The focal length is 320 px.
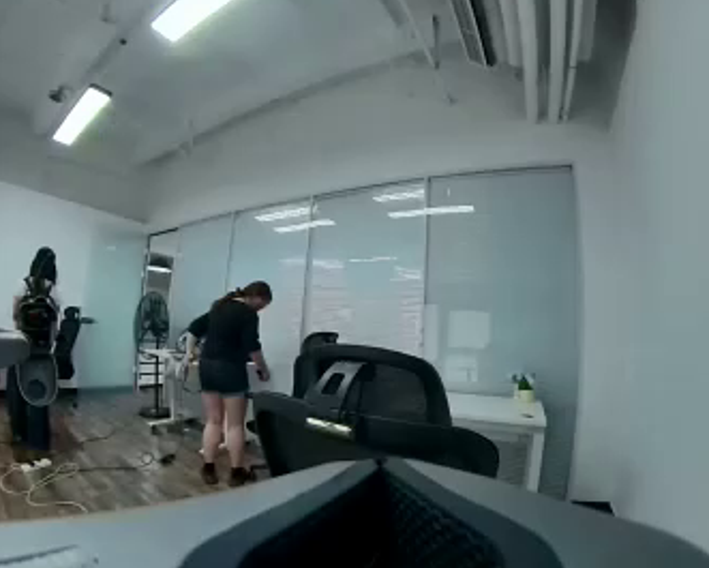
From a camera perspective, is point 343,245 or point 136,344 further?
point 136,344

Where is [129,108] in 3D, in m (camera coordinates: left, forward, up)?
(3.003, 3.658, 2.341)

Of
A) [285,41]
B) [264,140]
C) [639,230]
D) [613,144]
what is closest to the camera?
[639,230]

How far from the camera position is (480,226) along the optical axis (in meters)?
2.69

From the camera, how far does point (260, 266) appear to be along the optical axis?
385.2 centimetres

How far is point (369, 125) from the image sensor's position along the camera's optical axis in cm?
338.0

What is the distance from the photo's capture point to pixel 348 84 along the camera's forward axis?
3.58 m

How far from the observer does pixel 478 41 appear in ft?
7.11

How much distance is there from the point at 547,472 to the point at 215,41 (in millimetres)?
5006

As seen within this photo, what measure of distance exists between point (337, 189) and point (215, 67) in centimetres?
194.7

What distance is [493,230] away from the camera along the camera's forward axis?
2630 mm

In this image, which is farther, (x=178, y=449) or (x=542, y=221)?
(x=178, y=449)

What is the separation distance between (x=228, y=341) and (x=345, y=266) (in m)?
1.35

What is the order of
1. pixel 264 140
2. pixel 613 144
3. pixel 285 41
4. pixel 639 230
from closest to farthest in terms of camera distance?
1. pixel 639 230
2. pixel 613 144
3. pixel 285 41
4. pixel 264 140

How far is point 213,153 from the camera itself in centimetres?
465.2

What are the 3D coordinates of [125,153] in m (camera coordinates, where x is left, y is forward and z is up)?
(3.811, 4.714, 2.186)

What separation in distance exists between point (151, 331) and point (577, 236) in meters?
5.24

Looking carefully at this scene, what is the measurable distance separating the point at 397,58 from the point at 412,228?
1888 mm

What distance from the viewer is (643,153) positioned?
1639 millimetres

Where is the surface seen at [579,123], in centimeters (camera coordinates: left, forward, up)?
(-195.6, 234.9, 147.3)

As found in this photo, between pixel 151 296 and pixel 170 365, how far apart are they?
127.8 centimetres

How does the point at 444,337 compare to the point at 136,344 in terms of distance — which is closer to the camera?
the point at 444,337

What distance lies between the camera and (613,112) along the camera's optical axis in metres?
2.13
